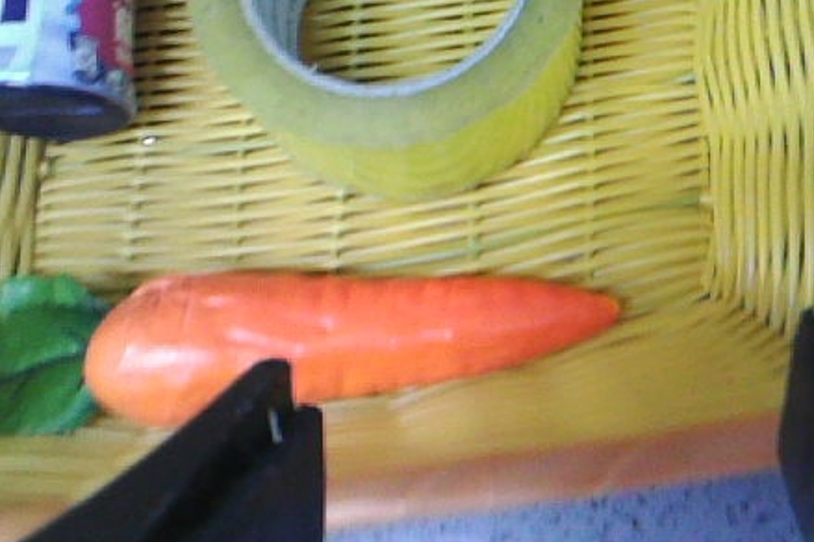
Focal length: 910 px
Query: If this photo were rotated 180 degrees, would the carrot end up left of centre?
Result: no
Query: Looking at a transparency of this image from the side where it reads correctly, is the carrot to the right or left?
Result: left
Query: If you push the yellow basket near (716, 156) toward the centre of the photo, on which side of it are you, left or right?
Result: right
